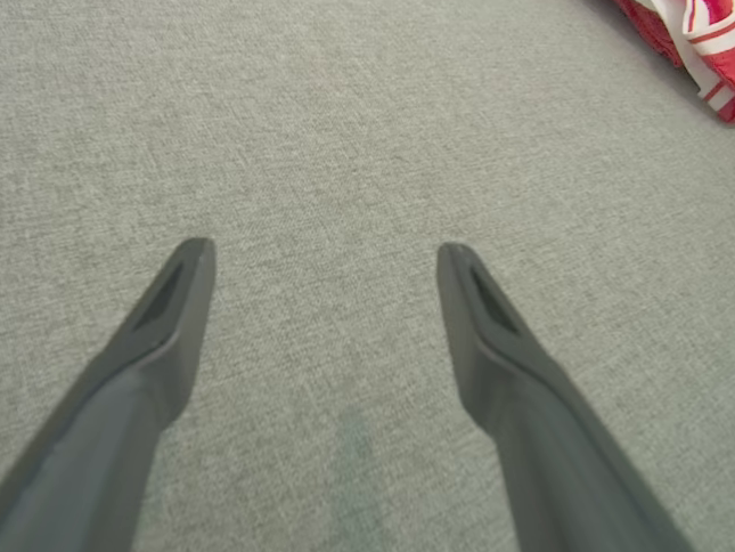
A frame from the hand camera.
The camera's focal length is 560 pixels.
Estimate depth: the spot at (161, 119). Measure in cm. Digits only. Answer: 16.7
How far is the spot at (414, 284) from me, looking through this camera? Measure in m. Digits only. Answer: 0.169
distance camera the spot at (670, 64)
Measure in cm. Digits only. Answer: 38.0
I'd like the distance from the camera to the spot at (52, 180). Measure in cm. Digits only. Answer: 13.9
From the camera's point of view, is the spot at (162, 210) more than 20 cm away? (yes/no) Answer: no
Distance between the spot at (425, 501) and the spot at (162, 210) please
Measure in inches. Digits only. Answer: 3.9
